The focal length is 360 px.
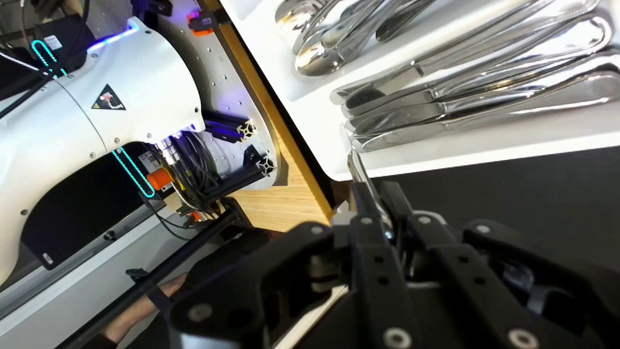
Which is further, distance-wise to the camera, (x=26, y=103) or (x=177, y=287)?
(x=177, y=287)

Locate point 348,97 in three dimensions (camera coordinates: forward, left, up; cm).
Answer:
(35.6, -3.6, 7.8)

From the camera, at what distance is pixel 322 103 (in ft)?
1.26

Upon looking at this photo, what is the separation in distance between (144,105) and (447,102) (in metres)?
0.38

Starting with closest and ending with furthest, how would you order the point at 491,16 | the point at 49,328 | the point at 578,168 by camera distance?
the point at 491,16 < the point at 578,168 < the point at 49,328

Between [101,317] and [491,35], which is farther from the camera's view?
[101,317]

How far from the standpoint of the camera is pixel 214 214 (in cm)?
92.3

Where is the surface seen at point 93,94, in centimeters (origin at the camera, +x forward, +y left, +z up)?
(43.9, 27.0, 10.0)

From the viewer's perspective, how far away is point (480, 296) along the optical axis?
0.267 feet

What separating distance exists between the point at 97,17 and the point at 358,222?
78.0cm

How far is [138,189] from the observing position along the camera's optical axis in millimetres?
802

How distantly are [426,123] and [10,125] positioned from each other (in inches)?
17.42

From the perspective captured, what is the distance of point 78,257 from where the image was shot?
1.97 meters

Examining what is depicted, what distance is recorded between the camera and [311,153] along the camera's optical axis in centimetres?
53.9

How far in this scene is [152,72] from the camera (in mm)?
472

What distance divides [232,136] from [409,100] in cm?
29.2

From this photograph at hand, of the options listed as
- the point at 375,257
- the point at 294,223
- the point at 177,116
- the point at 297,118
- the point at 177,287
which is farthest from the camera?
the point at 177,287

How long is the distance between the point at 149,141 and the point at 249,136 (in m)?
0.14

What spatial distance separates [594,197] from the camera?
265 millimetres

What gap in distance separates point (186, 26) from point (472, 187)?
16.34 inches

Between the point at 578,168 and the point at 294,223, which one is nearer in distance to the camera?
the point at 578,168

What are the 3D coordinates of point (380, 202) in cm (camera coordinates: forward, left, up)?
(16.2, -3.1, -1.3)

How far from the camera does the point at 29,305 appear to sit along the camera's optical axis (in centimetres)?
182.4
